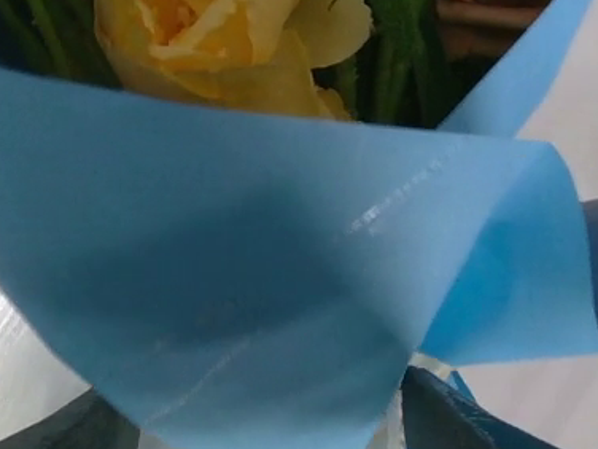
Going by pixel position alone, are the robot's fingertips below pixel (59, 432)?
no
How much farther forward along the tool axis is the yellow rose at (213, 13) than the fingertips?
0.013 m
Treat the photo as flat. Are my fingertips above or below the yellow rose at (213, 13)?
below
